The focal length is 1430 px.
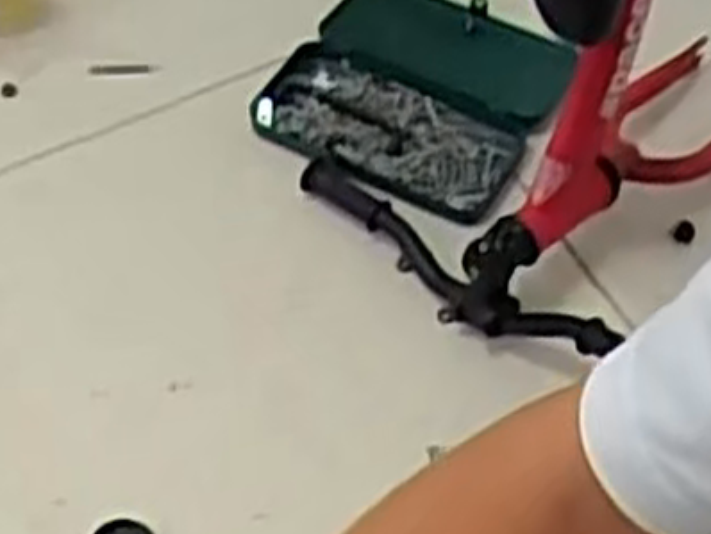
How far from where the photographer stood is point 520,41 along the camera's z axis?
1402 millimetres

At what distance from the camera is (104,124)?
1380 mm

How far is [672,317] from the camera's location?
40.8cm

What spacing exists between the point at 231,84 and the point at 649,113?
0.404 m

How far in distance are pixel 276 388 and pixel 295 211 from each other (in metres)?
0.168

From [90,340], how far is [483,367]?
335mm

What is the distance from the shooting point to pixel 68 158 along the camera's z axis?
135.9 cm

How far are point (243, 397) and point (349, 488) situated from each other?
0.122 meters

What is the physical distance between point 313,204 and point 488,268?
0.198 m

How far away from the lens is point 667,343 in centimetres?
39.7

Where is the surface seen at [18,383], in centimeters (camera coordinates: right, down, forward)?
(-28.0, 9.7, 118.9)

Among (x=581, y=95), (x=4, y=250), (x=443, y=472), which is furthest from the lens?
(x=4, y=250)

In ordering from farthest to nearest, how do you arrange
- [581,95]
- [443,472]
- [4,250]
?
[4,250]
[581,95]
[443,472]

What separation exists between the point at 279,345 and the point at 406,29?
35.4cm

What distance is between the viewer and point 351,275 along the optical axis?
1.250 meters

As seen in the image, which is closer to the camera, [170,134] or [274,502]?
[274,502]

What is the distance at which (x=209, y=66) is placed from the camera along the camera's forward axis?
1406 mm

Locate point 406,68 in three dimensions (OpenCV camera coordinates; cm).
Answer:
(4.9, -19.0, 136.9)

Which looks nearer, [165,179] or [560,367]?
[560,367]

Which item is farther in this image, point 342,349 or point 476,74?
point 476,74

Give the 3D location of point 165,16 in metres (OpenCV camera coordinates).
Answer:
(-0.191, -0.252, 1.444)

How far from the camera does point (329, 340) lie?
123.5cm

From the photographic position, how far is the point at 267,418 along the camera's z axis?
3.954ft
